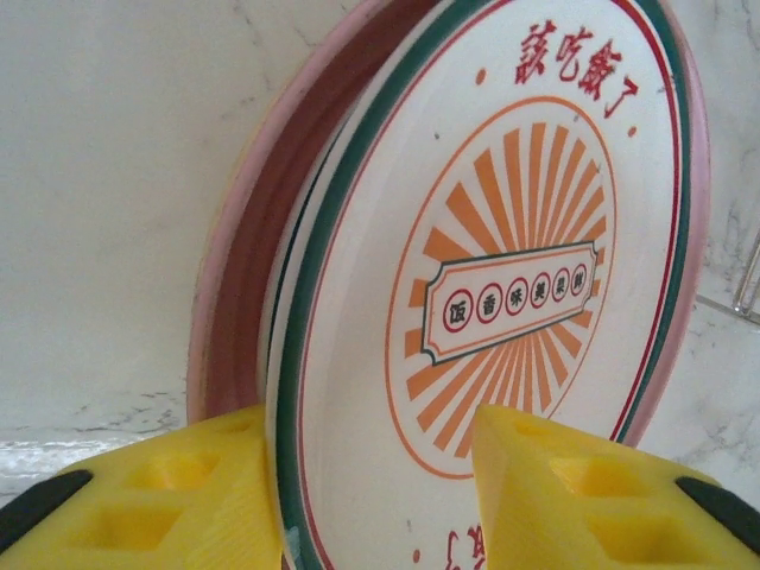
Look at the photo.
The gripper's remaining advance to be level with the multicolour-speckled plate at (502, 254) is five centimetres.
Seen from the wrist camera, the multicolour-speckled plate at (502, 254) is offset from the fingertips by three centimetres right.
In the camera picture, the vertical way to aim at the multicolour-speckled plate at (502, 254) is up.
